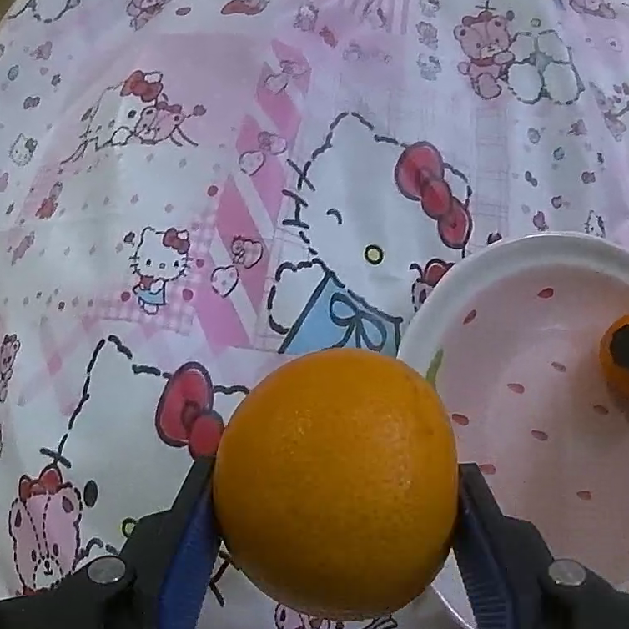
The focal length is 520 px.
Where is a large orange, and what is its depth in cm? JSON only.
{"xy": [334, 483], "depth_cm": 8.9}
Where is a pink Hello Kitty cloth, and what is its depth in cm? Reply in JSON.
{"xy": [324, 53], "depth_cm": 25.5}
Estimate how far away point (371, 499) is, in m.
0.089
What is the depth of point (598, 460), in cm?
21.9
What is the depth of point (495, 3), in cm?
29.0
